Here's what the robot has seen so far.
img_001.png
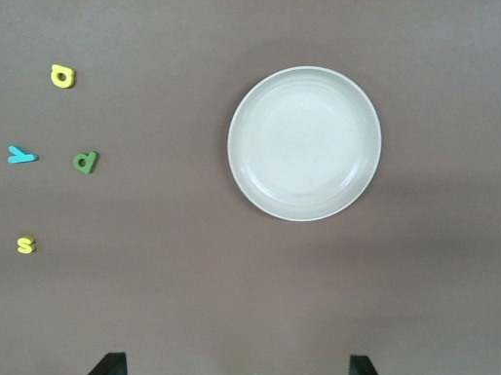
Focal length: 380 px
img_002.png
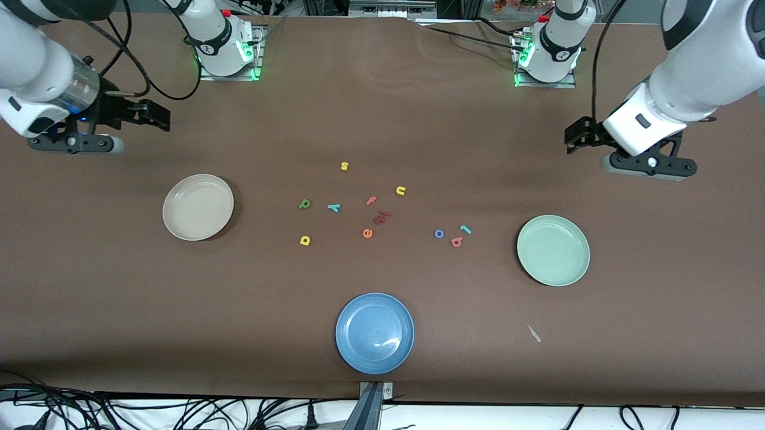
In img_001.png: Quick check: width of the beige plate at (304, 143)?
It's about 7.9 inches across.
